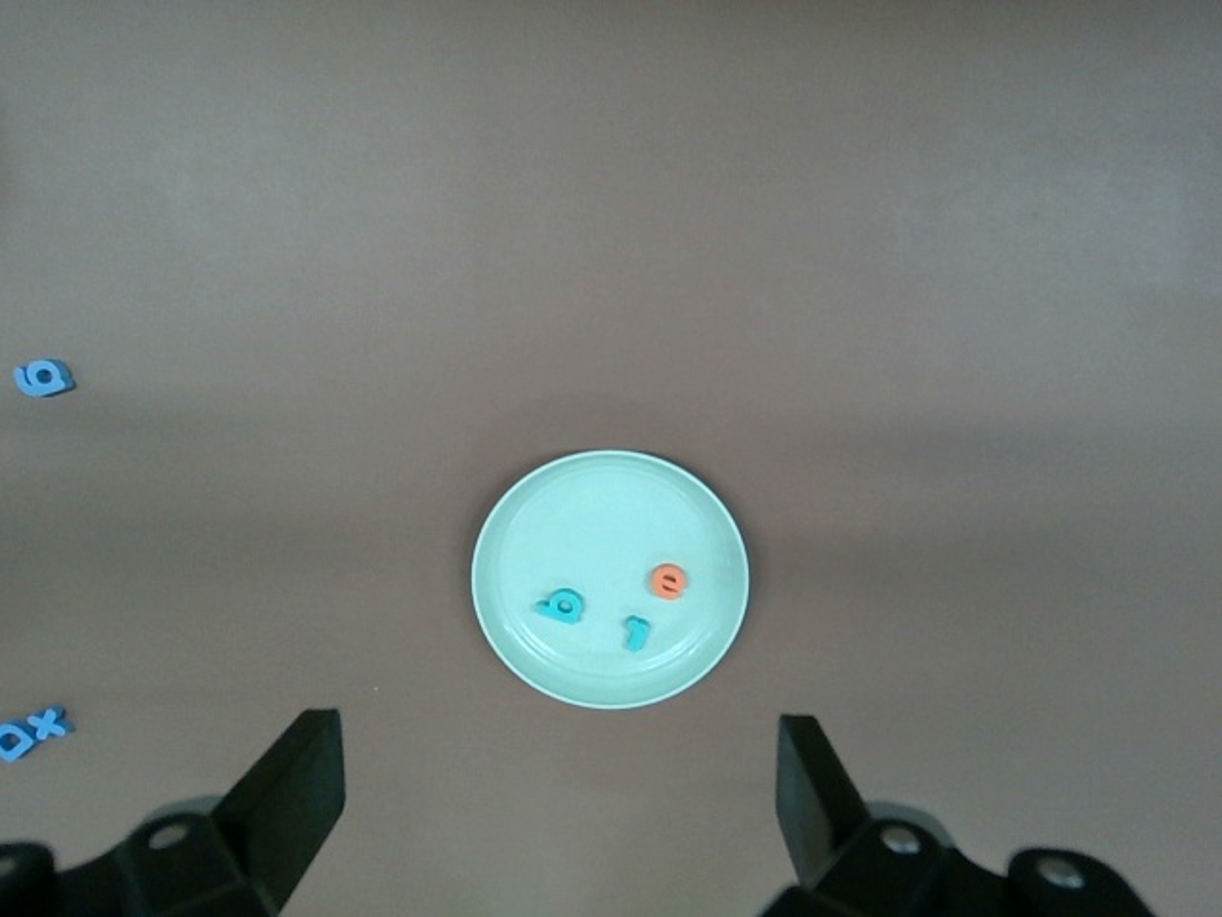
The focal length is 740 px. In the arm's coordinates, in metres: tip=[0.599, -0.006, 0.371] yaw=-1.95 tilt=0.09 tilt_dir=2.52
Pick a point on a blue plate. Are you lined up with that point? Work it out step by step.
Blue plate: at (569, 549)
Spot straight below the gripper: (606, 438)
Error right in the picture ≈ -0.029 m
Error up in the picture ≈ -0.082 m
Picture right, in the arm's axes = (cos(yaw), sin(yaw)) = (cos(-1.95), sin(-1.95)) = (-0.370, -0.929)
Picture up, in the arm's axes = (-sin(yaw), cos(yaw)) = (0.929, -0.370)
Move = error right × picture right + error up × picture up = -0.029 × (-0.370, -0.929) + (-0.082) × (0.929, -0.370) = (-0.065, 0.057) m
New position = tip + move = (0.599, -0.006) + (-0.065, 0.057) = (0.534, 0.051) m
Length of the move = √((-0.065)² + 0.057²) = 0.086 m
Lined up (within 0.02 m)? 0.086 ≥ 0.02, so no
